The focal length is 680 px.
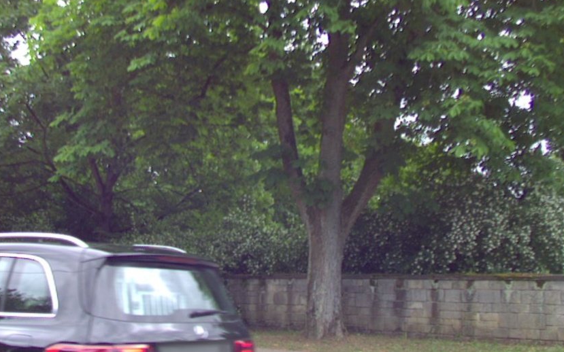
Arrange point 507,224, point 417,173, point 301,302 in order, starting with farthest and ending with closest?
point 417,173 > point 507,224 > point 301,302

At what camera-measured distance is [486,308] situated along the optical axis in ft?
46.1

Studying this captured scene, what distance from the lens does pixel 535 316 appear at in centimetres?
1352

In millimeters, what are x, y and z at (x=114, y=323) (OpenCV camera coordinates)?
(-1137, 977, 4461)

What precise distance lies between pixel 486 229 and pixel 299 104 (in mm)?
4796

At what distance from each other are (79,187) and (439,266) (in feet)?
38.9

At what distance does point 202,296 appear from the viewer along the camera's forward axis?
3103mm

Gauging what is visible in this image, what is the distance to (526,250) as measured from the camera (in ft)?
46.6

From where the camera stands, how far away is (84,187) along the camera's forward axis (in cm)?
2161

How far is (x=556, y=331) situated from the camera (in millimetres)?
13321

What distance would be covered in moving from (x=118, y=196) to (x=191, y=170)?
105 inches

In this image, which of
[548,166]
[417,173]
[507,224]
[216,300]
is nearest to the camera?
[216,300]

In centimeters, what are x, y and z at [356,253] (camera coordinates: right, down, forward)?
(171, 181, 1638)

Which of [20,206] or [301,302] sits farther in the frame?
[20,206]

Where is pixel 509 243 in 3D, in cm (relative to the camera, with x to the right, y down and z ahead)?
(467, 142, 1495)

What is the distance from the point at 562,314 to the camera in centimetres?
1329

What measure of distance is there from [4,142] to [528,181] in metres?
11.8

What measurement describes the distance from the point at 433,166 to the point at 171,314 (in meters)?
14.1

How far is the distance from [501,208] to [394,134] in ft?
11.1

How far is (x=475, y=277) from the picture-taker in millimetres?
14207

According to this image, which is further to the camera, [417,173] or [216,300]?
[417,173]

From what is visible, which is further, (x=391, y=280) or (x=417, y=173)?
(x=417, y=173)

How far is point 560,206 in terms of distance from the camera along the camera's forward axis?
48.2ft
